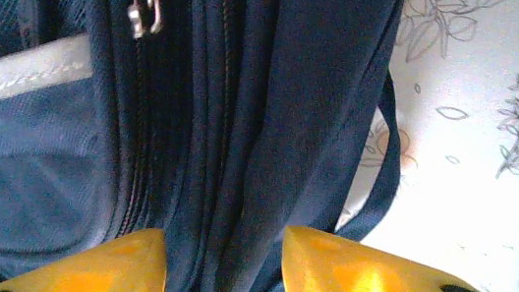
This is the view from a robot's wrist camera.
Would the dark strap near column 383, row 178 be right of centre in a horizontally flipped copy of this image? no
If I nudge the dark strap near column 383, row 178 horizontally to increase its separation from the gripper, does it move right or left? right
